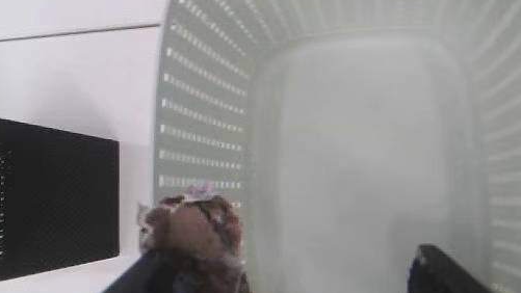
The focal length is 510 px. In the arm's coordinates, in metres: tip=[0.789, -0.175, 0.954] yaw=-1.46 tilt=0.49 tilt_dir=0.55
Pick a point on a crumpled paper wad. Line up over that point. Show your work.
Crumpled paper wad: at (208, 284)
Where the gripper would land: (344, 204)
Error right in the image ≈ -0.018 m
Error up in the image ≈ -0.005 m
Image right, in the arm's axes = (cos(yaw), sin(yaw)) = (cos(-1.46), sin(-1.46)) = (0.111, -0.994)
Image up, in the arm's axes = (-sin(yaw), cos(yaw)) = (0.994, 0.111)
Move = error right × image right + error up × image up = -0.018 × (0.111, -0.994) + (-0.005) × (0.994, 0.111) = (-0.007, 0.017) m
Goal = tip + move = (0.789, -0.175) + (-0.007, 0.017) = (0.782, -0.158) m
Length of the move = √((-0.007)² + 0.017²) = 0.018 m
Lined up before the move (within 0.02 m)? 0.018 < 0.02, so yes
